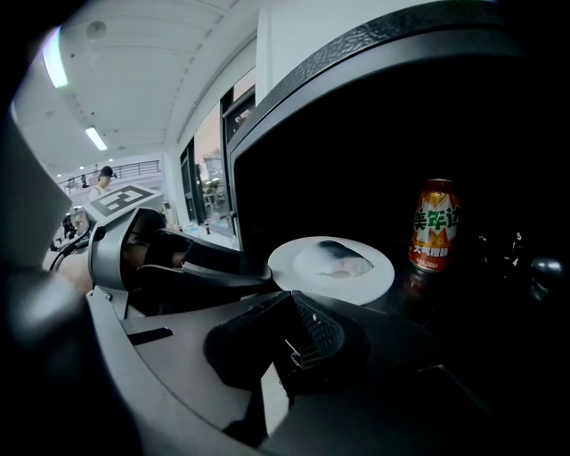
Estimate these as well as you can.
Straight-line distance, pixel x=215, y=130 to pixel x=202, y=210?
A. 1.68 m
B. 0.85 m
C. 0.60 m
D. 1.19 m
A.
Straight-line distance, pixel x=207, y=115 to pixel x=199, y=207?
A. 1.81 m
B. 0.87 m
C. 0.42 m
A.
Straight-line distance, pixel x=218, y=228 to pixel x=180, y=235?
A. 1.50 m
B. 3.23 m
C. 2.20 m
D. 4.74 m
C.
